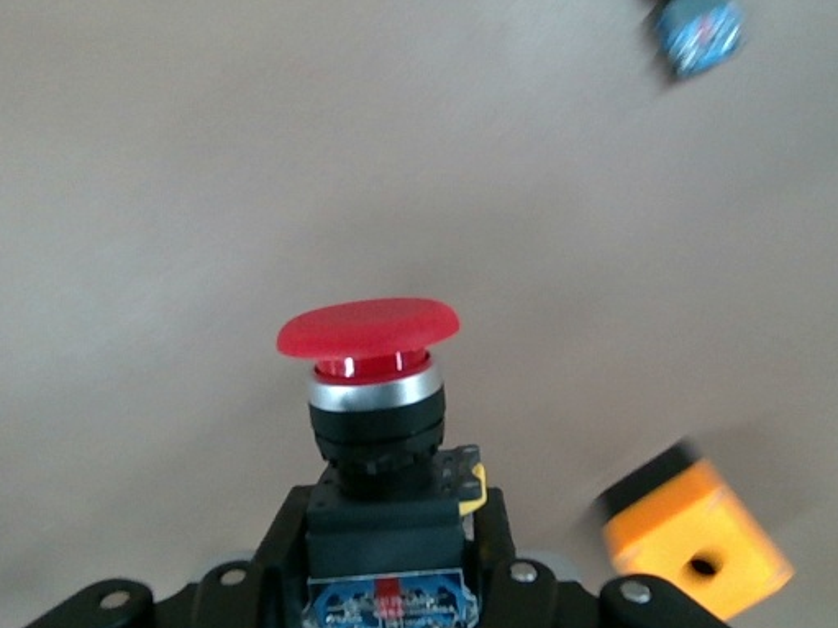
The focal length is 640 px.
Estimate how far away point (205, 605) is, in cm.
10.7
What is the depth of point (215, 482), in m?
0.451
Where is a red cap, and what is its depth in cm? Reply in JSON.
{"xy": [369, 341], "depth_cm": 13.3}
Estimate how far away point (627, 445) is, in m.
0.428
